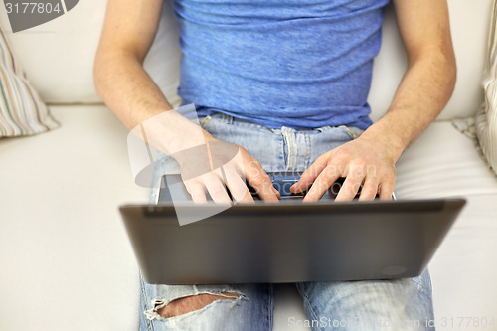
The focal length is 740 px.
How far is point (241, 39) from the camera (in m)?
1.160
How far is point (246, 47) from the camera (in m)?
1.160
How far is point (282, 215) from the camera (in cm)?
80.1
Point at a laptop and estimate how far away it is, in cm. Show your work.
Position in the image: (284, 236)
Opposite edges: (132, 239), (448, 230)
Size in the image = sqrt((448 - 132)^2 + (239 - 230)^2) = 316 px
True size ≈ 36.0 cm
Distance = focal length * true size / size in the image = 740 * 36.0 / 316 = 84.3 cm
